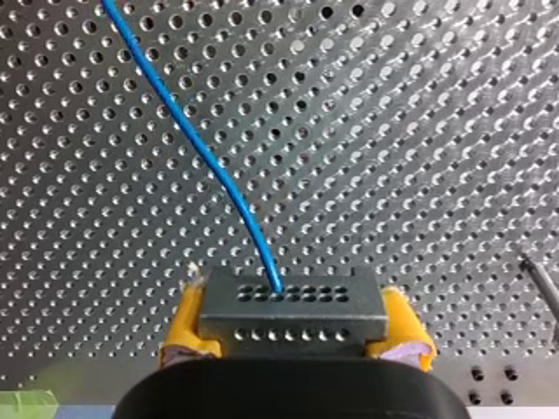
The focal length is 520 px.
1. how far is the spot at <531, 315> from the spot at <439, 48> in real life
Approximately 24.2 cm.
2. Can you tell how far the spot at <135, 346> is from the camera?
It's roughly 49.3 cm from the lens.
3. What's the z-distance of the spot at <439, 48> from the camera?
Estimated at 35.2 cm.
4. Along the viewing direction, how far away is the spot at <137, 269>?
Estimated at 45.3 cm.
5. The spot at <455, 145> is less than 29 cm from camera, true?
Nope.
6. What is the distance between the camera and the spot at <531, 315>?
That's 44.3 cm.
